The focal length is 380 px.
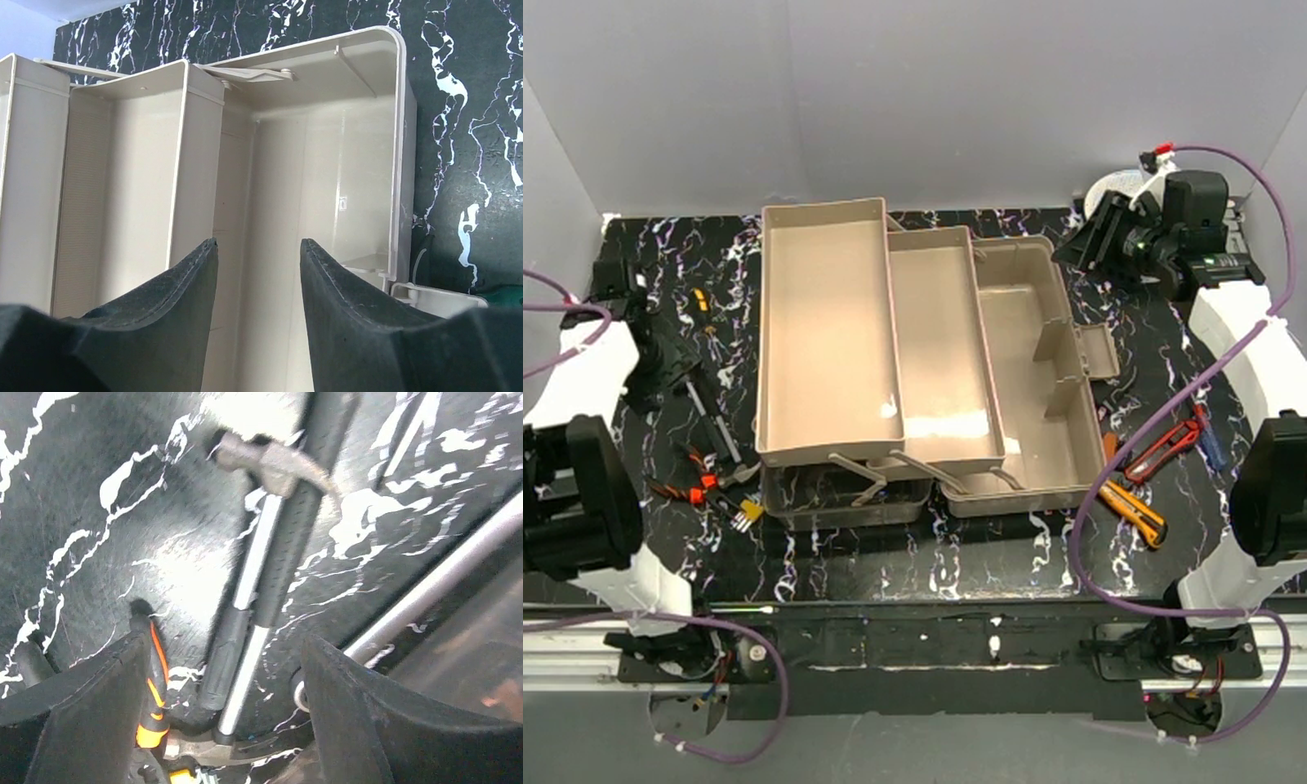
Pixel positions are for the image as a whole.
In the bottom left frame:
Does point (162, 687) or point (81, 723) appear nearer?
point (81, 723)

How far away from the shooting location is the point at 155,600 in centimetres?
21.3

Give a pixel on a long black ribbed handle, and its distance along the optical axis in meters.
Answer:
(295, 530), 0.195 meters

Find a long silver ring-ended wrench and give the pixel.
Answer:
[481, 539]

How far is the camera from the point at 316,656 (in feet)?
0.419

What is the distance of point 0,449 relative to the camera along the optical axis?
6.46 inches

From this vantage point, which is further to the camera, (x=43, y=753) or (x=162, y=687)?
(x=162, y=687)

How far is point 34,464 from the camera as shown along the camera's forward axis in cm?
17.0

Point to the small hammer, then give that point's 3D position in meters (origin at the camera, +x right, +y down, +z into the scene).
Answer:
(264, 461), at (0.001, -0.058, 0.176)

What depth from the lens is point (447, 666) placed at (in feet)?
0.925

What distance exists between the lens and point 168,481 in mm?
186

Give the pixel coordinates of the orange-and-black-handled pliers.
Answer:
[152, 688]

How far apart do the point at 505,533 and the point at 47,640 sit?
0.274 metres

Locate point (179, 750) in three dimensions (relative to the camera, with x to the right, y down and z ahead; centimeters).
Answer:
(-5.5, 10.9, 24.8)

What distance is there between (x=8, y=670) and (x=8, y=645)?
0.059 ft

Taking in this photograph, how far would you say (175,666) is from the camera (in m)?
0.236

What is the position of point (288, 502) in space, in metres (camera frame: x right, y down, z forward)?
(0.013, -0.042, 0.191)

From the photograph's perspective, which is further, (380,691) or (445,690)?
(445,690)

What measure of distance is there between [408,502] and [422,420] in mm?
41

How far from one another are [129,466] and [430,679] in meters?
0.246

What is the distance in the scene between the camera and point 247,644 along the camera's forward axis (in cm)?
22.9
